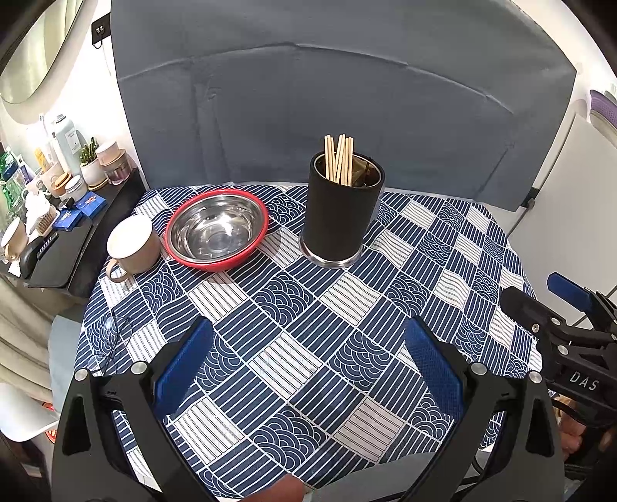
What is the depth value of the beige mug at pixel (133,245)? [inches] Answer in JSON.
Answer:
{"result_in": 12.4}
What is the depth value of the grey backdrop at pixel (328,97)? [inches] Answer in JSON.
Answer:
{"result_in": 14.9}
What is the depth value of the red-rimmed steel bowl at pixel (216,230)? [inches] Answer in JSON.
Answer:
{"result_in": 16.1}
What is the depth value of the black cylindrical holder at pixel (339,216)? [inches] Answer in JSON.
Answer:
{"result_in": 12.9}
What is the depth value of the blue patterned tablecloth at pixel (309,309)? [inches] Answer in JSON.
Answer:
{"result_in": 13.8}
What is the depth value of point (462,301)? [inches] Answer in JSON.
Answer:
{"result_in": 14.7}
